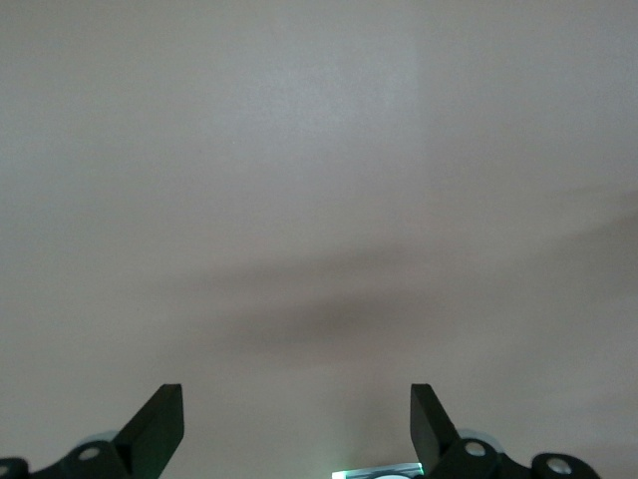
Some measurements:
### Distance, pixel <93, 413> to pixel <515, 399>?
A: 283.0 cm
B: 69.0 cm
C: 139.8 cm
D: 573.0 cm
B

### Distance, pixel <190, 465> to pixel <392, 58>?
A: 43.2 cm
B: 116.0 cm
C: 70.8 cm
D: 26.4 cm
C

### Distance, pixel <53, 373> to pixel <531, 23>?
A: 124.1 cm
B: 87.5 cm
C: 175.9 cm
B

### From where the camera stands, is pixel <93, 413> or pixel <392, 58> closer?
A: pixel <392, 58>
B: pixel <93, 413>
A

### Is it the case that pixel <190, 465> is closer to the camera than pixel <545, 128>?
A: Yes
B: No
B

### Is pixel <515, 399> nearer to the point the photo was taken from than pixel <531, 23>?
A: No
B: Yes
A

